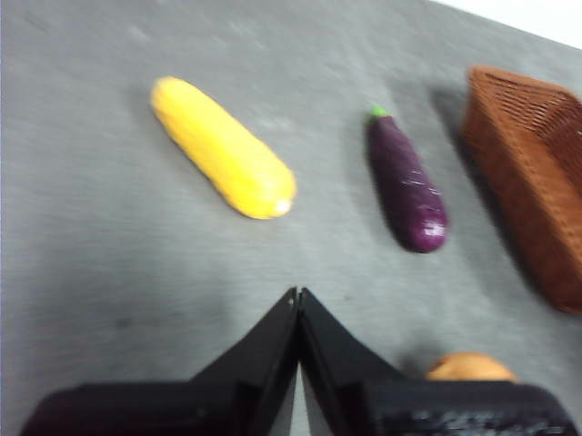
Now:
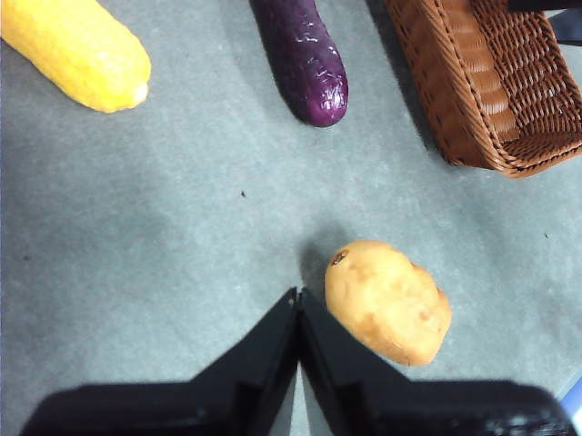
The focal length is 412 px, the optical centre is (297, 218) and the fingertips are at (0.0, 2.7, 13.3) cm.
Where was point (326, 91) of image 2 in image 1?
[425, 220]
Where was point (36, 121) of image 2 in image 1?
[204, 219]
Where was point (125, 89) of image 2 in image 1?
[273, 199]
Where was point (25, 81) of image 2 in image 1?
[202, 193]
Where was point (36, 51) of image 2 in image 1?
[216, 171]
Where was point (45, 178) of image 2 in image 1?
[203, 259]
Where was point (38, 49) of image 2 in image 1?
[218, 169]
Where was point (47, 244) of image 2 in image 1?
[194, 307]
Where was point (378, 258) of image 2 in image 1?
[480, 367]
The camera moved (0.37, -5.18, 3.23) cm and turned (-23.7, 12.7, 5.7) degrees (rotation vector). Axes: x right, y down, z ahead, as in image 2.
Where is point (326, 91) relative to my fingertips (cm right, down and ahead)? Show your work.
Match in image 1: (425, 220)
Lens distortion: small
Corrected for the turn = (425, 220) rotated by (23.7, -12.7, -5.7) degrees = (327, 34)
Shift in y = 34 − 91 = -57 px
Pixels from centre = 34 − 218 = -184 px
Depth = (focal length × move down − pixels from centre × move ahead) / shift = (412 × (-5.18) − (-184) × 3.23) / (-57) = (-2134.16 − (-594.32)) / (-57) = -1539.84 / (-57) = 27.0 cm
Right of the camera = (x − centre x) × depth / focal length = (326 − 297) × 27.0 / 412 = 1.9 cm
Down from the camera = (y − centre y) × depth / focal length = (91 − 218) × 27.0 / 412 = -8.3 cm
From the fingertips = (right, down, depth) − fingertips = (1.9, -8.3, 27.0) − (0.0, 2.7, 13.3) = (1.9, -11.0, 13.7) cm
Between the fingers? no
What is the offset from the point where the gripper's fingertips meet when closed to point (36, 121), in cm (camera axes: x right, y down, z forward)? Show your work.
Match in image 1: (204, 219)
Lens distortion: small
Corrected for the turn = (204, 219) rotated by (23.7, -12.7, -5.7) degrees = (78, 47)
Shift in y = 47 − 121 = -74 px
Pixels from centre = 47 − 218 = -171 px
Depth = (focal length × move down − pixels from centre × move ahead) / shift = (412 × (-5.18) − (-171) × 3.23) / (-74) = (-2134.16 − (-552.33)) / (-74) = -1581.83 / (-74) = 21.4 cm
Right of the camera = (x − centre x) × depth / focal length = (36 − 297) × 21.4 / 412 = -13.6 cm
Down from the camera = (y − centre y) × depth / focal length = (121 − 218) × 21.4 / 412 = -5.0 cm
From the fingertips = (right, down, depth) − fingertips = (-13.6, -5.0, 21.4) − (0.0, 2.7, 13.3) = (-13.6, -7.7, 8.1) cm
Between the fingers? no
